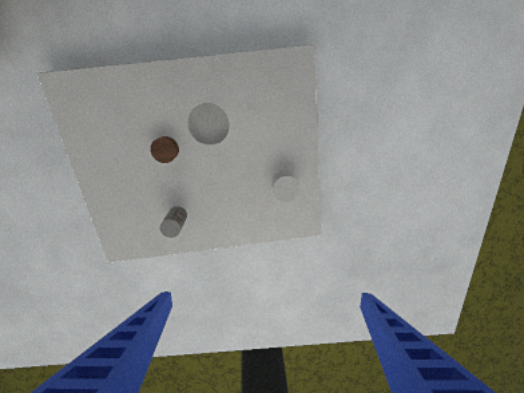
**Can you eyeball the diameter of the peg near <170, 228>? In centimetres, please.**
About 1.4 centimeters.

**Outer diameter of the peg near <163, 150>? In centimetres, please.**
About 1.8 centimeters.

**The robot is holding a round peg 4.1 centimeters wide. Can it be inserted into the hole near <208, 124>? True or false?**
False.

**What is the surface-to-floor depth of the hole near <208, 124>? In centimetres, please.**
About 0.5 centimeters.

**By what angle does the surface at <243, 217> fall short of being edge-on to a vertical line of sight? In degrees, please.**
About 90 deg.

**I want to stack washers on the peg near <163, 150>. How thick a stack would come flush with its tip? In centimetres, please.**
About 0.8 centimeters.

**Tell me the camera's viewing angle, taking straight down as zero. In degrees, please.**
About 20 deg.

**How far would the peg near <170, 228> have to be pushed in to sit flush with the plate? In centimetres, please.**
About 2.5 centimeters.

